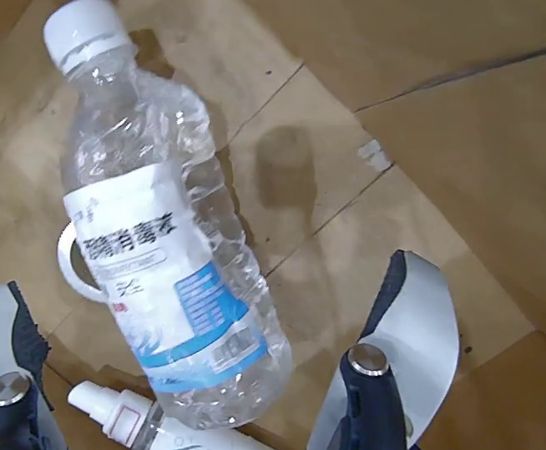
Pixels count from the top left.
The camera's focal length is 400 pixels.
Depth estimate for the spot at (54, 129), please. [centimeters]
20 cm
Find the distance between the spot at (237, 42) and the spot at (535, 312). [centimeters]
19 cm
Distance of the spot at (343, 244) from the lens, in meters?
0.21 m
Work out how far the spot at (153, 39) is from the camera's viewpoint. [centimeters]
19 cm
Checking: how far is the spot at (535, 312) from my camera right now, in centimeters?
19 cm
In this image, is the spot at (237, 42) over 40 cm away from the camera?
Nope
